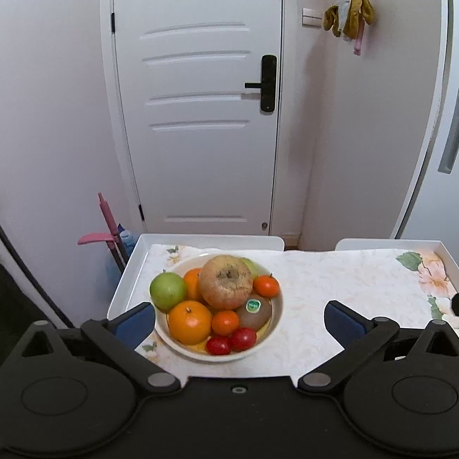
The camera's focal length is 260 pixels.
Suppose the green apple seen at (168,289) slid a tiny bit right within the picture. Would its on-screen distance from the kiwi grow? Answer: No.
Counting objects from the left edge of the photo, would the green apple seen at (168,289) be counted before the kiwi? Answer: Yes.
